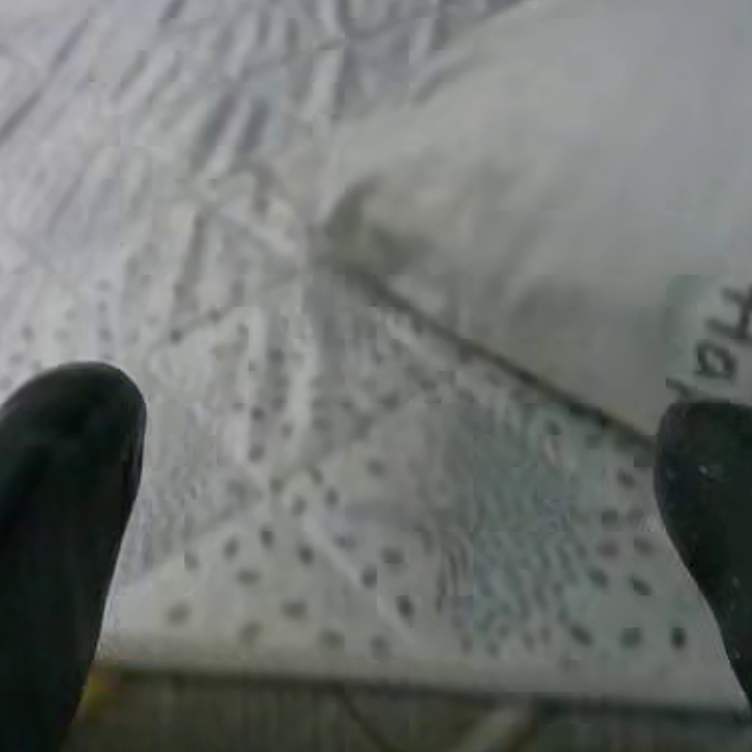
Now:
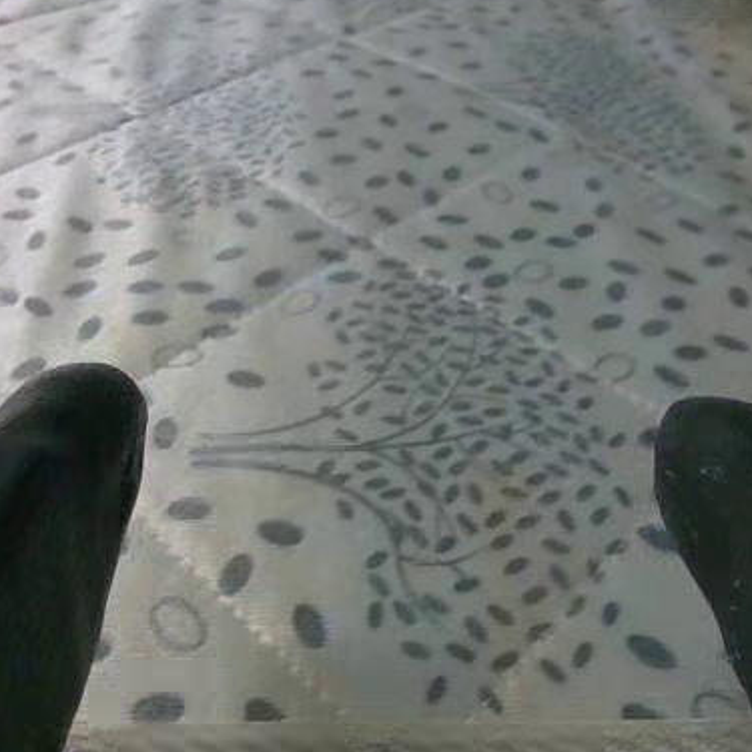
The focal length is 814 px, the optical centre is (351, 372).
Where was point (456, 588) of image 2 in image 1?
[482, 594]
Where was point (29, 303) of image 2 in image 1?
[252, 410]
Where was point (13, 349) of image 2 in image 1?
[246, 440]
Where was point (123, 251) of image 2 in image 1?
[303, 377]
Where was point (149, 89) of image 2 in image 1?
[314, 246]
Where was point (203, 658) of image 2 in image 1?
[353, 618]
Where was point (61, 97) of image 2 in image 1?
[257, 252]
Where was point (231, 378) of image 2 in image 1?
[367, 465]
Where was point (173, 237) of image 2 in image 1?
[333, 368]
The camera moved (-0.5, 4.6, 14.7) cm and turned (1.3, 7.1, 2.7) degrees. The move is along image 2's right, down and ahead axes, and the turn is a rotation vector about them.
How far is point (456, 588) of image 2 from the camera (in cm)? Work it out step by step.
Same point in image 1: (482, 594)
Lens distortion: small
With the camera's turn undone = (482, 594) rotated by (-1.3, -7.1, -2.7) degrees = (391, 607)
Disparity in x = 391 − 456 = -65 px
Pixels from centre = 391 − 351 = 40 px
Depth = (focal length × move right − pixels from centre × move ahead) ÷ disparity = (814 × (-0.5) − 40 × 14.7) ÷ (-65) = (-407 − 588) ÷ (-65) = -995 ÷ (-65) = 15.3 cm
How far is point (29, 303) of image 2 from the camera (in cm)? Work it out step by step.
Same point in image 1: (252, 410)
Lens distortion: small
With the camera's turn undone = (252, 410) rotated by (-1.3, -7.1, -2.7) degrees = (150, 437)
Disparity in y = 437 − 303 = 134 px
Pixels from centre = 437 − 372 = 65 px
Depth = (focal length × move down − pixels from centre × move ahead) ÷ disparity = (814 × 4.6 − 65 × 14.7) ÷ 134 = (3744.4 − 955.5) ÷ 134 = 2788.9 ÷ 134 = 20.8 cm
